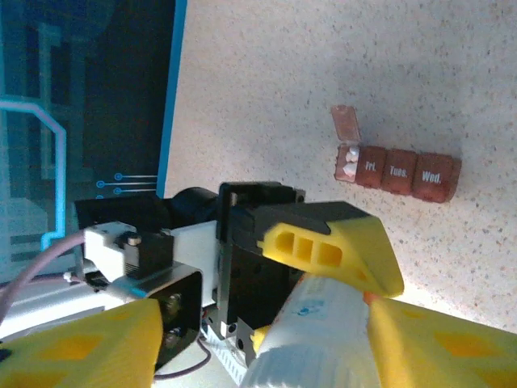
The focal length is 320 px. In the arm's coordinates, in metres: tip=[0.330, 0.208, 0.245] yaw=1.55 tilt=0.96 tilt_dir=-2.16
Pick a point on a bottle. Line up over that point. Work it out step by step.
Bottle: pixel (315, 331)
Going straight down, the gripper lands at: (372, 280)
Error right in the image ≈ 0.003 m
Error up in the image ≈ -0.010 m
Image right, in the arm's axes = (cos(yaw), sin(yaw)) = (cos(1.55), sin(1.55)) = (0.021, 1.000)
Image up, in the arm's axes = (-sin(yaw), cos(yaw)) = (-1.000, 0.021)
Move = error right × image right + error up × image up = 0.003 × (0.021, 1.000) + (-0.010) × (-1.000, 0.021) = (0.010, 0.003) m
Target = tip + move = (0.330, 0.208) + (0.010, 0.003) = (0.340, 0.211) m
Length of the move = √(0.010² + 0.003²) = 0.010 m
Lined up before the move (within 0.02 m)? 0.010 < 0.02, so yes
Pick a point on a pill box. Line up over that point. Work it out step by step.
Pill box: pixel (400, 174)
Going straight down, the gripper lands at: (372, 280)
Error right in the image ≈ -0.065 m (measured in the arm's xy plane; from this camera angle, the point appears right of the landing spot)
Error up in the image ≈ 0.054 m
Image right, in the arm's axes = (cos(yaw), sin(yaw)) = (cos(1.55), sin(1.55)) = (0.021, 1.000)
Image up, in the arm's axes = (-sin(yaw), cos(yaw)) = (-1.000, 0.021)
Move = error right × image right + error up × image up = -0.065 × (0.021, 1.000) + 0.054 × (-1.000, 0.021) = (-0.055, -0.064) m
Target = tip + move = (0.330, 0.208) + (-0.055, -0.064) = (0.275, 0.144) m
Length of the move = √((-0.055)² + (-0.064)²) = 0.084 m
Lined up before the move (within 0.02 m)? 0.084 ≥ 0.02, so no
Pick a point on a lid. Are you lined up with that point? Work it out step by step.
Lid: pixel (345, 123)
Going straight down, the gripper lands at: (372, 280)
Error right in the image ≈ -0.112 m
Error up in the image ≈ 0.106 m
Image right, in the arm's axes = (cos(yaw), sin(yaw)) = (cos(1.55), sin(1.55)) = (0.021, 1.000)
Image up, in the arm's axes = (-sin(yaw), cos(yaw)) = (-1.000, 0.021)
Move = error right × image right + error up × image up = -0.112 × (0.021, 1.000) + 0.106 × (-1.000, 0.021) = (-0.108, -0.110) m
Target = tip + move = (0.330, 0.208) + (-0.108, -0.110) = (0.222, 0.098) m
Length of the move = √((-0.108)² + (-0.110)²) = 0.154 m
Lined up (within 0.02 m)? 0.154 ≥ 0.02, so no
